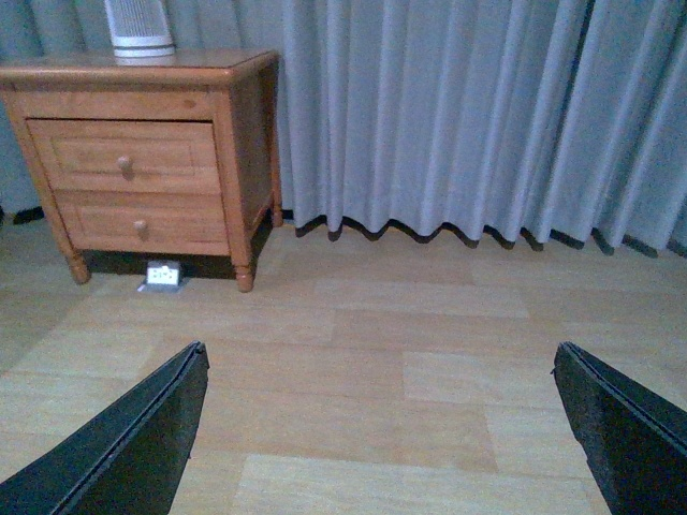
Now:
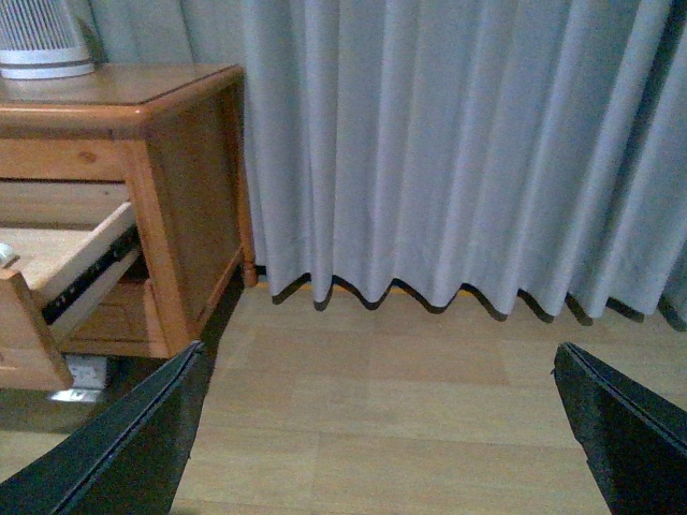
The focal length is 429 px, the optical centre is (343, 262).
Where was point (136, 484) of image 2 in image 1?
on the gripper
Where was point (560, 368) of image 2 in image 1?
on the gripper
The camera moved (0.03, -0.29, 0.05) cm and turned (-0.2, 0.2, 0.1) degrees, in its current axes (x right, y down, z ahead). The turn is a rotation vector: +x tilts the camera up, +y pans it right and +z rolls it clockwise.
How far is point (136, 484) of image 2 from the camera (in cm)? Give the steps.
Match in image 1: it moves with the camera, so can't triangulate
Estimated depth ≈ 7.3 cm
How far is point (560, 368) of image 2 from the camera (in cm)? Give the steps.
Match in image 1: it moves with the camera, so can't triangulate
Estimated depth ≈ 9.9 cm
